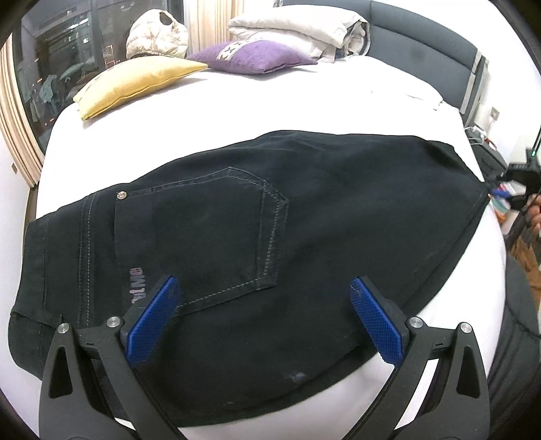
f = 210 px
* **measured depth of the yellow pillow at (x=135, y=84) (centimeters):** 43.3
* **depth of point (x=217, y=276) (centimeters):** 13.4
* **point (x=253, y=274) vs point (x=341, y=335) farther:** point (x=253, y=274)
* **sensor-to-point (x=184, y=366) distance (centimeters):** 9.6
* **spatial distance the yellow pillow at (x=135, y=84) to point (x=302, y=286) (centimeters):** 68.2
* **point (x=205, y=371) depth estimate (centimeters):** 9.5
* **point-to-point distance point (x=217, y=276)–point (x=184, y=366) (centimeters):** 6.5
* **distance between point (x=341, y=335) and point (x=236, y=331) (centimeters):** 6.4
